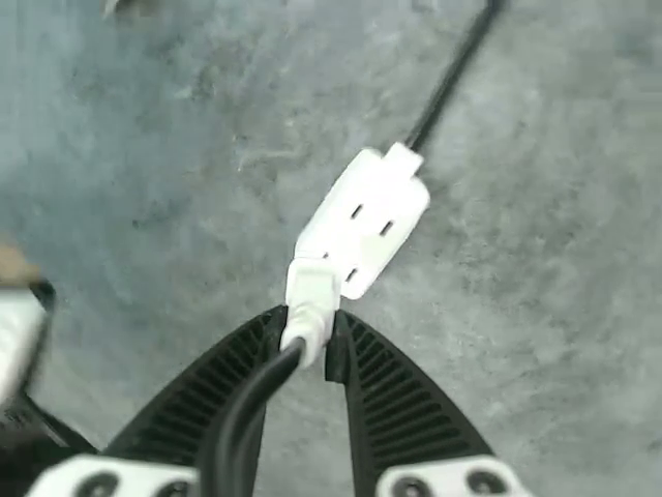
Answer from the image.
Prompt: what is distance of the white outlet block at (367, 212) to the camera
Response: Around 15.9 cm.

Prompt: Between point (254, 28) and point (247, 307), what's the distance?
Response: Around 10.7 cm.

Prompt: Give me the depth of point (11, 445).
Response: Around 23.3 cm.

